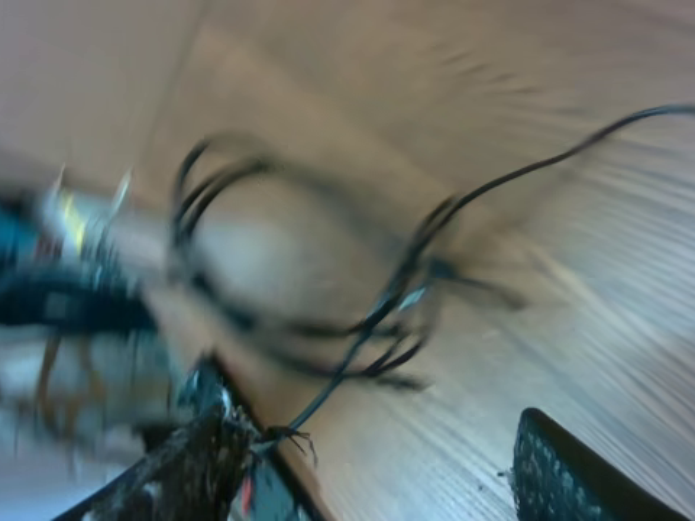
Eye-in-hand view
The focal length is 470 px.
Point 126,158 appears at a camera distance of 872 millimetres.
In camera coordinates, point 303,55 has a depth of 626 millimetres.
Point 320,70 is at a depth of 602 millimetres.
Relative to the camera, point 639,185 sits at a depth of 352 millimetres.
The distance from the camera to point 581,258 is 374 millimetres.
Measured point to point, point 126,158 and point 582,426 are 837 millimetres apart.
